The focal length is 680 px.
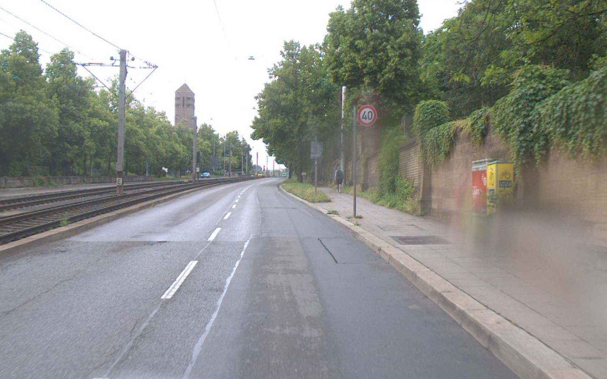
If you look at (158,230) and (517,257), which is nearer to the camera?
(517,257)

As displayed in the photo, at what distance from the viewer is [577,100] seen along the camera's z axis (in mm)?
9465

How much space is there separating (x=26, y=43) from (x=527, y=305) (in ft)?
196

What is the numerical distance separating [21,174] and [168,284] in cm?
5521

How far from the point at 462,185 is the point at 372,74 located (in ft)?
84.2

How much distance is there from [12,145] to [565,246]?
61980mm

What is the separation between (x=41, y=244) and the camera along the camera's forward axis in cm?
1284

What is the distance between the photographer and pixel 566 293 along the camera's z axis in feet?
24.3

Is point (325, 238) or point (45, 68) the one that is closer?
point (325, 238)

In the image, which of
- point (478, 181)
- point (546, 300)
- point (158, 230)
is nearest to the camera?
point (546, 300)

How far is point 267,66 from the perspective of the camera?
79.0m

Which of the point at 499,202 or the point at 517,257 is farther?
the point at 499,202

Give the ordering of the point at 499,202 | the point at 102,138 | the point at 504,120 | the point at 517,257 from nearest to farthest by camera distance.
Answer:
the point at 517,257 < the point at 499,202 < the point at 504,120 < the point at 102,138

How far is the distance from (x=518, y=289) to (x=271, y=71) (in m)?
73.0

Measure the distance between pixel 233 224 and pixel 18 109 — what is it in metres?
44.9

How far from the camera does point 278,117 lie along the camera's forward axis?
7838 cm

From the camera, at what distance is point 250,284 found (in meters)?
8.69

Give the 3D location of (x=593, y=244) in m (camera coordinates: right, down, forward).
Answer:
(3.99, 0.71, 9.43)

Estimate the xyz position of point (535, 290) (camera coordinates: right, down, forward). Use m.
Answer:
(2.56, 1.06, 7.58)

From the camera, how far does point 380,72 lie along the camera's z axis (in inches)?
1627

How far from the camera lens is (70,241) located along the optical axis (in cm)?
1380

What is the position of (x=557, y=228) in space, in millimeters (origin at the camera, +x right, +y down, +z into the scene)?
(4012, 584, 10846)

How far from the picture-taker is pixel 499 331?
5.86 meters
